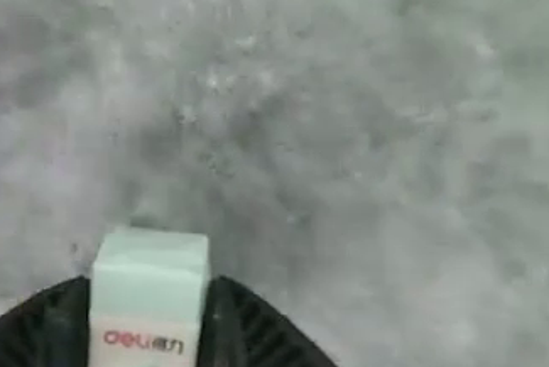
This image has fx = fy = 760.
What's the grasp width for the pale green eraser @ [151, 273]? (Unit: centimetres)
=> Roughly 1.8 cm
